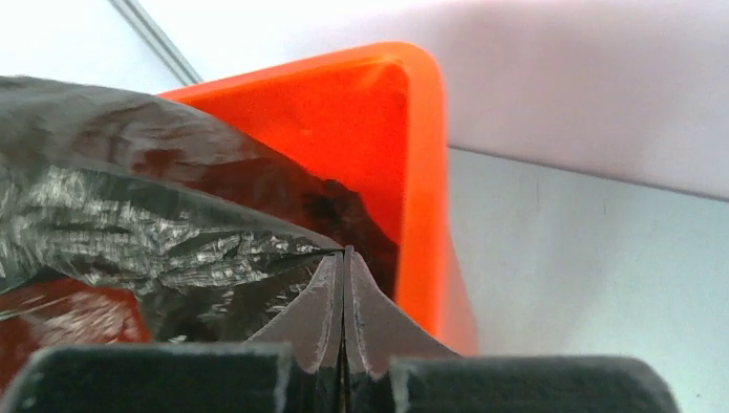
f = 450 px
sensor-to-bag at (109, 220) distance = 16.8 cm
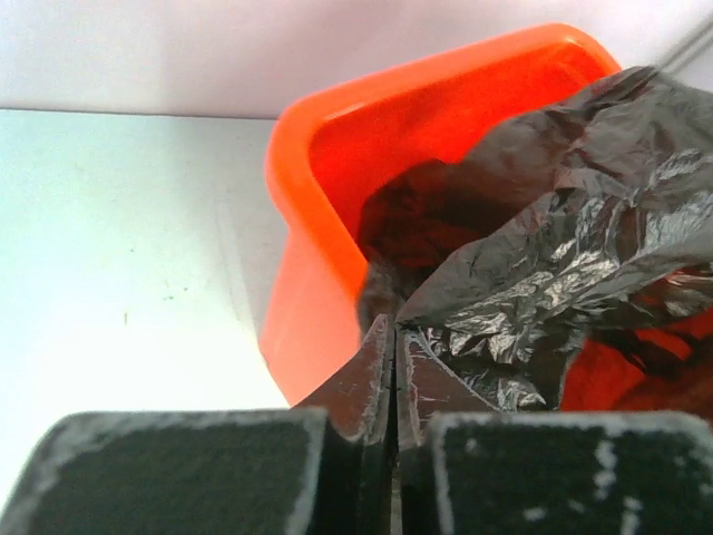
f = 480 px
sensor-to-spot at pixel (419, 123) distance = 31.9 cm
